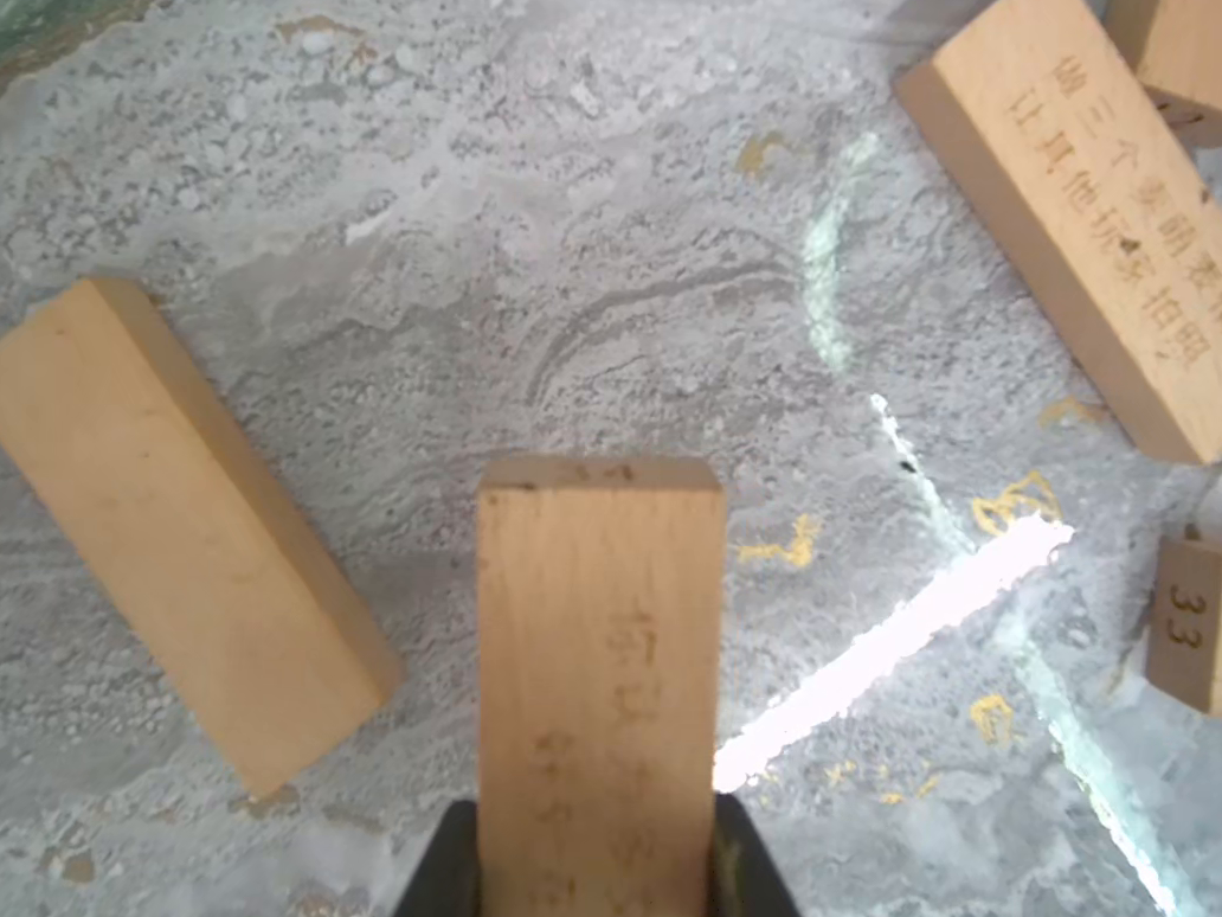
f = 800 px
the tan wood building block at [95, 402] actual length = 7.4 centimeters
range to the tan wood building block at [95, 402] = 11.7 centimeters
